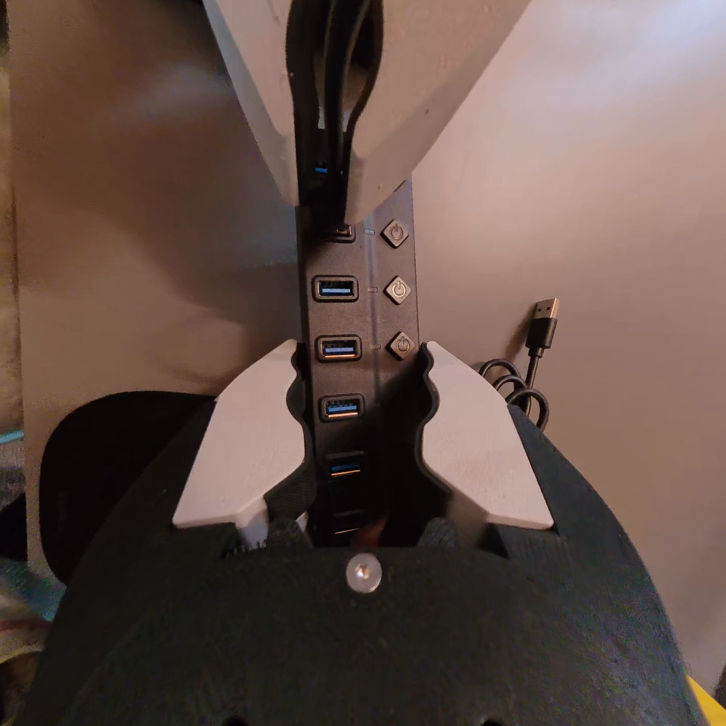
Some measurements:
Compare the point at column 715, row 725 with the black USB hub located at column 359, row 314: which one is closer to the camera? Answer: the black USB hub located at column 359, row 314
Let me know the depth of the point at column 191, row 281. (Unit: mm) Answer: 161 mm
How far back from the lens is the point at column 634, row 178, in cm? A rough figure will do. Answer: 18 cm
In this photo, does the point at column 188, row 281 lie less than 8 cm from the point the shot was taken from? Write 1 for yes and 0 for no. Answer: 0
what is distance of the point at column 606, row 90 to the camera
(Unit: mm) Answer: 169 mm
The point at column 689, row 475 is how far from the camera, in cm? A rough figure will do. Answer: 23 cm
